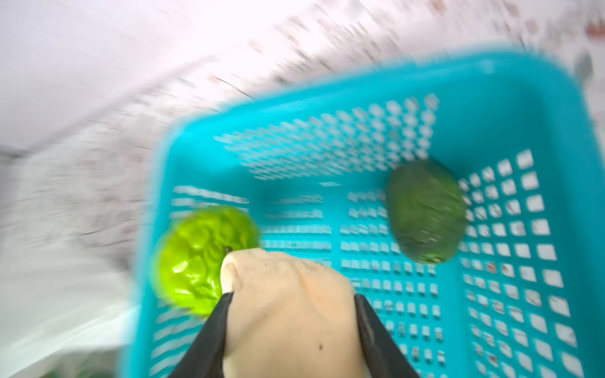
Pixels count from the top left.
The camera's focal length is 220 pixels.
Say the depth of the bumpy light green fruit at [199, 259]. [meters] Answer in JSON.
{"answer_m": 0.155}
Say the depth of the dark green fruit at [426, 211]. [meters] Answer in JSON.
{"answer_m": 0.159}
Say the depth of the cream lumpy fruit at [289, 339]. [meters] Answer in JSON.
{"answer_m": 0.075}
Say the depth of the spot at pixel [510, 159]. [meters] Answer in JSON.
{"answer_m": 0.139}
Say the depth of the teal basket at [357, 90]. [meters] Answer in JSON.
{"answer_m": 0.140}
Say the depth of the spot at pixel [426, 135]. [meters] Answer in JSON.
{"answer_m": 0.169}
